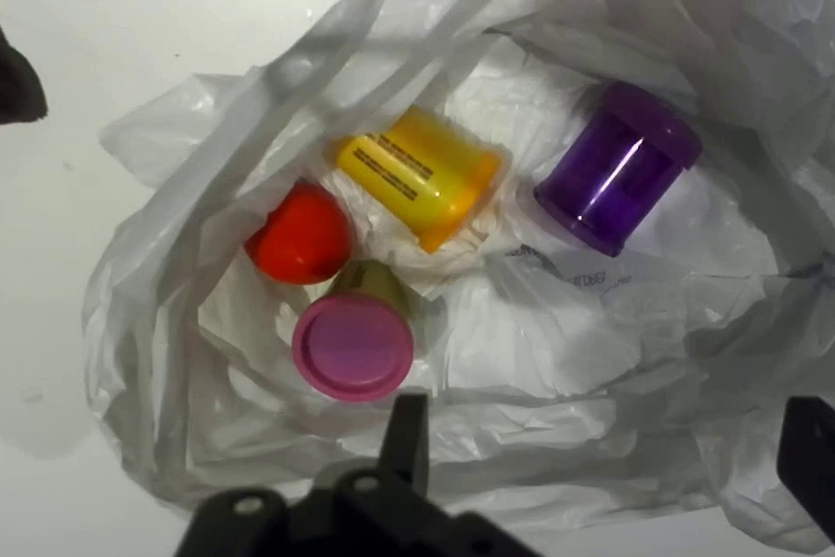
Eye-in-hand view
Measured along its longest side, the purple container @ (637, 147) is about 5.9 cm.
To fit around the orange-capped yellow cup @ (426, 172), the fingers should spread 4.5 cm.
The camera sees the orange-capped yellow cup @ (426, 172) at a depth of 25.4 cm.
